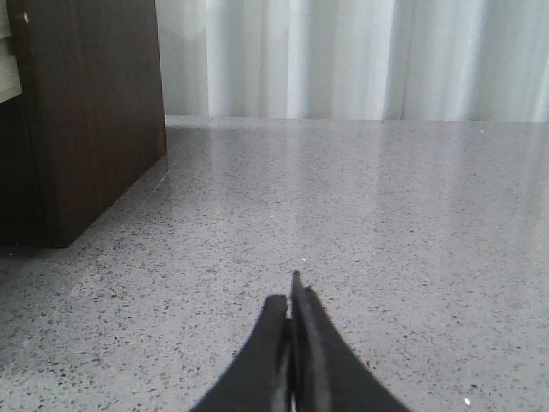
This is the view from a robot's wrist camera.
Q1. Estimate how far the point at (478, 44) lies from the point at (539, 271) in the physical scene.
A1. 49.8 centimetres.

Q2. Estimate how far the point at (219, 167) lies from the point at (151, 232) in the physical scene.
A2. 16.9 centimetres.

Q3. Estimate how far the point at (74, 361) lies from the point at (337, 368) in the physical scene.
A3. 21.1 centimetres.

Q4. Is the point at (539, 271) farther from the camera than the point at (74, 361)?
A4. Yes.

